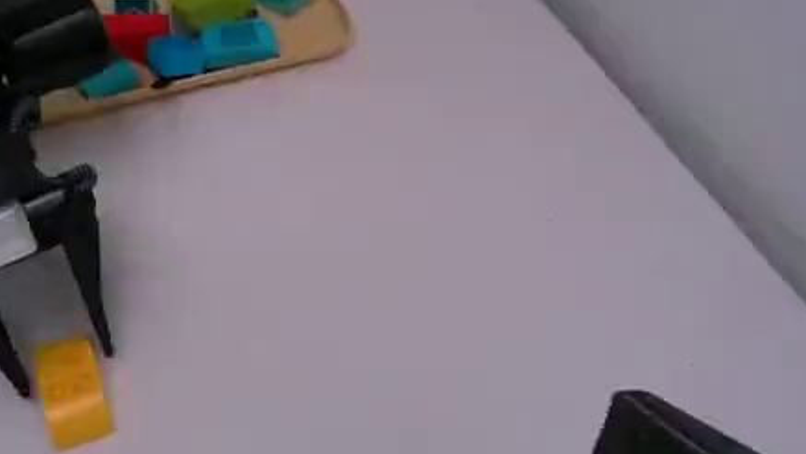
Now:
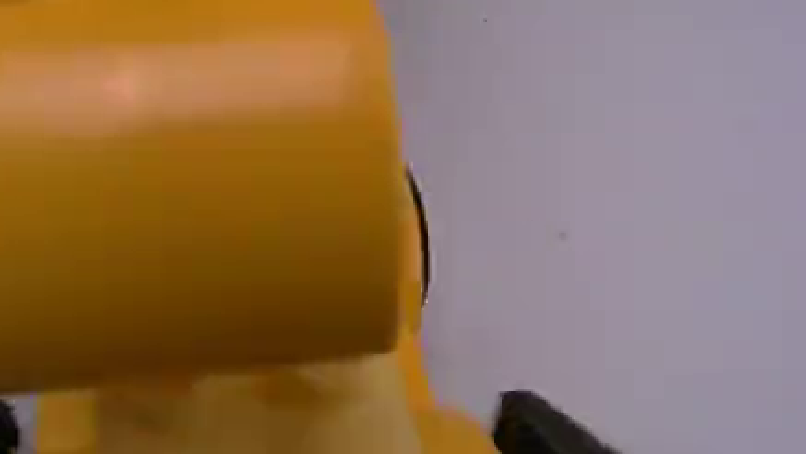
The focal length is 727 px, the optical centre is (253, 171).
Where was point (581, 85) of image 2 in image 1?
[263, 426]
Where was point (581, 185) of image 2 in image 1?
out of view
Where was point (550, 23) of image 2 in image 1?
[251, 386]
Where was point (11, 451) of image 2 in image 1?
on the gripper
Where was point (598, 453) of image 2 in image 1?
on the gripper
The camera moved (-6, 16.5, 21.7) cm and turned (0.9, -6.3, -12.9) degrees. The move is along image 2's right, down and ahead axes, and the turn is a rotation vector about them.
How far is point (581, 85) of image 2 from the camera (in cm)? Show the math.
In image 1: (263, 426)
Lens distortion: small
Corrected for the turn = (263, 426) rotated by (-0.9, 6.3, 12.9) degrees = (284, 444)
Parallax in y = 444 - 85 = 359 px
Pixels from centre = 444 - 171 = 273 px
Depth = (focal length * move down - pixels from centre * move ahead) / parallax = (727 * 16.5 - 273 * 21.7) / 359 = (11995.5 - 5924.1) / 359 = 6071.4 / 359 = 16.9 cm
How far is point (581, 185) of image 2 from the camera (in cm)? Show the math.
In image 1: out of view, so can't triangulate
Depth ≈ 14.7 cm
